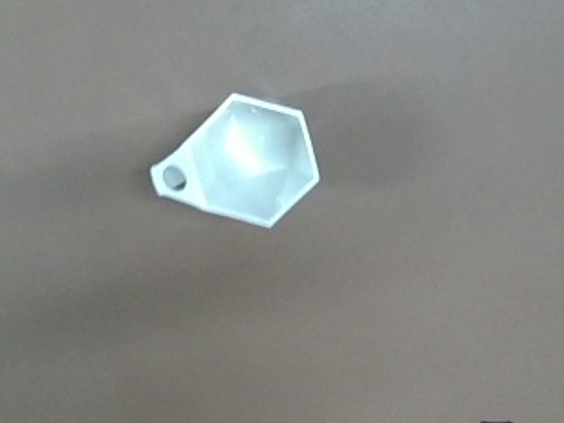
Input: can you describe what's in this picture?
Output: a small, pale hexagonal container with a tab on one side sits on a plain brownish-grey surface. the tab has a round hole in it, and soft shadows fall around the piece. the rest of the surface is mostly empty, apart from a bit of something dark at the bottom edge.
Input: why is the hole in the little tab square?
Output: it's actually a round hole, not a square one.
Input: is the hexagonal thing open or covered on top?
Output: open on top
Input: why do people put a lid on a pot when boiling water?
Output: the lid traps heat and steam, so the water boils faster.
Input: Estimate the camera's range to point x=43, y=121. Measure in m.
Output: Point x=43, y=121 sits about 0.543 m away.
